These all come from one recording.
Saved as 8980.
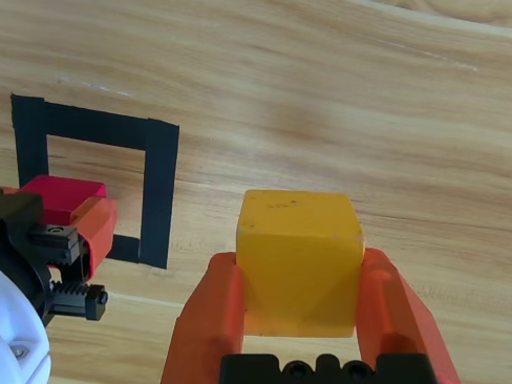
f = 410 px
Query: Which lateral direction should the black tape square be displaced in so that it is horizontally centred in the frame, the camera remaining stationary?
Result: right
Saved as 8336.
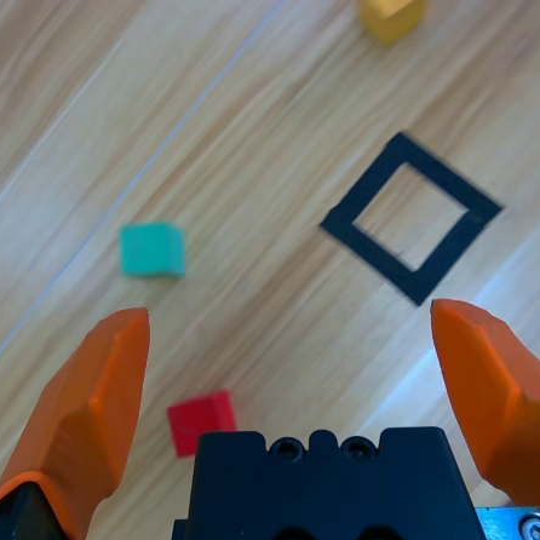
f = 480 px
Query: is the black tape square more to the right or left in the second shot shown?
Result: right
